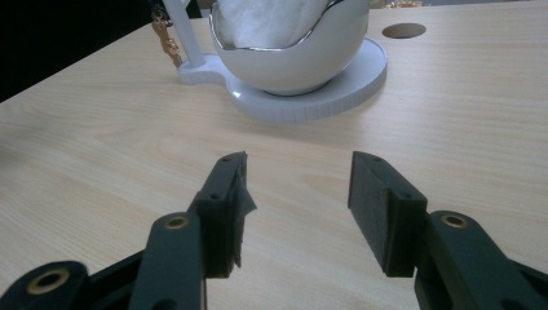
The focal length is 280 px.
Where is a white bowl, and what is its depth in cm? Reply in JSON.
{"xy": [291, 70], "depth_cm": 21.1}
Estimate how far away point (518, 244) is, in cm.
13.7
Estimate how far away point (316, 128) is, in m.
0.236
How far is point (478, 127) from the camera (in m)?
0.196
